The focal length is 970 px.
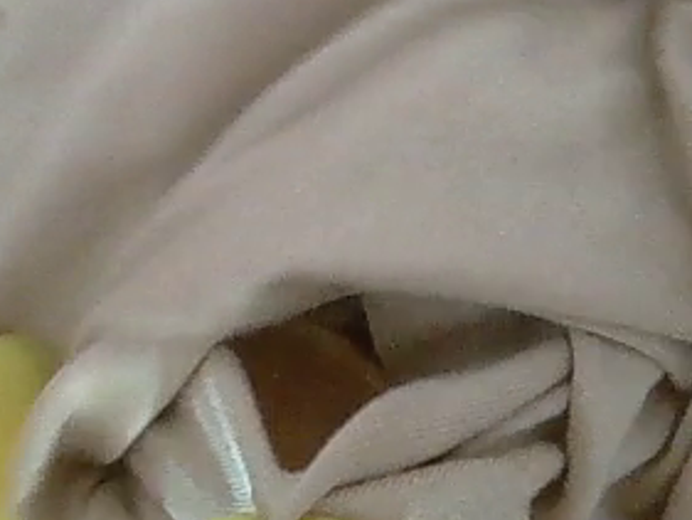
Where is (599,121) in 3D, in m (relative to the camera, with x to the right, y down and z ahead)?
(0.036, -0.020, 0.142)

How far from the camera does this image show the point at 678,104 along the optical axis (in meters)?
0.140

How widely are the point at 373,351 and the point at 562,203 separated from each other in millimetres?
41

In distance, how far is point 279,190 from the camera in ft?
0.471

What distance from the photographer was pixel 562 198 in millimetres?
140

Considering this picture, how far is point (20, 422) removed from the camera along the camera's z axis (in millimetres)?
132

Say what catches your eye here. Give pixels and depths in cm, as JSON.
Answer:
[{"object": "t-shirt", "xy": [466, 154], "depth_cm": 14.0}]

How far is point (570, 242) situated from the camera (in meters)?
0.138

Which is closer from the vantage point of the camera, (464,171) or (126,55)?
(464,171)

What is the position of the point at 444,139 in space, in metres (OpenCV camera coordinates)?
(0.014, -0.018, 0.141)

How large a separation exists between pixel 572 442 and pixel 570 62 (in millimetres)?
54

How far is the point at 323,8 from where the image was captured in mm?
164

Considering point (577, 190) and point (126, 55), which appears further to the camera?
point (126, 55)

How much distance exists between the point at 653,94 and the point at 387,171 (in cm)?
4.0

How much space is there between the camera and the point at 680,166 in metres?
0.142

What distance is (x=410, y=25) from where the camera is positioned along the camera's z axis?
0.482ft

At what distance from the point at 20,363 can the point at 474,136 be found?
0.074 meters
